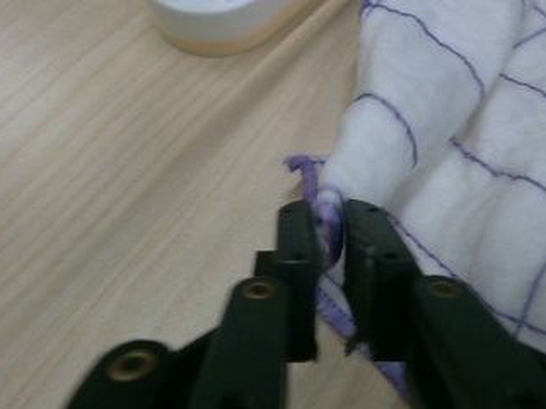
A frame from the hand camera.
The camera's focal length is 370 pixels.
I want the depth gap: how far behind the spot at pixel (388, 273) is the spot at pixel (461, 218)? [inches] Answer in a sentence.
The difference in camera distance, the spot at pixel (461, 218) minus the spot at pixel (388, 273), is 2.1 in.

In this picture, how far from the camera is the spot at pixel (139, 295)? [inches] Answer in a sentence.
The camera is separated from the spot at pixel (139, 295) by 5.4 in.

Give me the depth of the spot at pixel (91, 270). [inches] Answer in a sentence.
The distance between the lens and the spot at pixel (91, 270) is 5.6 in.

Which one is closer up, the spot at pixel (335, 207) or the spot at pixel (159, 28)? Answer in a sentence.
Measured from the camera, the closer of the spot at pixel (335, 207) and the spot at pixel (159, 28) is the spot at pixel (335, 207).

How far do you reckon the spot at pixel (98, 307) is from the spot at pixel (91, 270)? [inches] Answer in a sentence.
The spot at pixel (91, 270) lies at a distance from the spot at pixel (98, 307) of about 0.6 in.

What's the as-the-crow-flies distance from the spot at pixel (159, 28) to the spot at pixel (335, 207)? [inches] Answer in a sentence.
The spot at pixel (159, 28) and the spot at pixel (335, 207) are 5.1 in apart.

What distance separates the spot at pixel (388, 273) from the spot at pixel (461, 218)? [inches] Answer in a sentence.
The Euclidean distance from the spot at pixel (388, 273) to the spot at pixel (461, 218) measures 2.7 in.

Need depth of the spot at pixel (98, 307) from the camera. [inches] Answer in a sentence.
The depth at the spot at pixel (98, 307) is 5.4 in.

